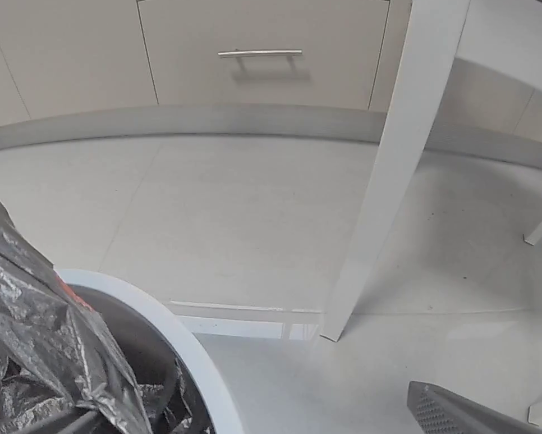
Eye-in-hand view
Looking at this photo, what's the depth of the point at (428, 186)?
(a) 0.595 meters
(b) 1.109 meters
a
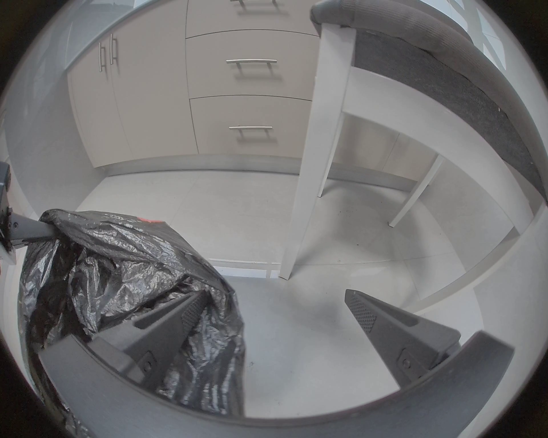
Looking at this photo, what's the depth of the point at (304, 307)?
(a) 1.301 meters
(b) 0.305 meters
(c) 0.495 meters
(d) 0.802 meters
b
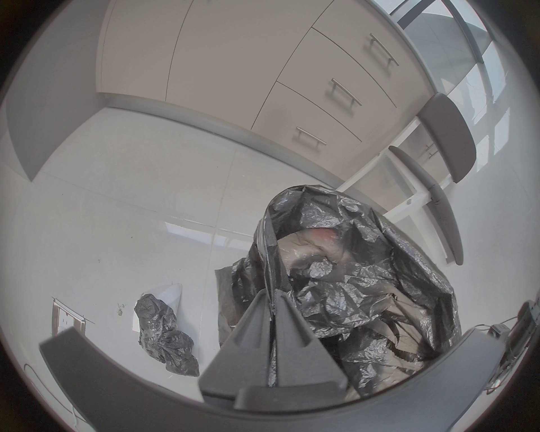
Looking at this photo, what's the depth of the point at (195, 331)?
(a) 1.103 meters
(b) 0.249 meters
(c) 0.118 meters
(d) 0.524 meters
b
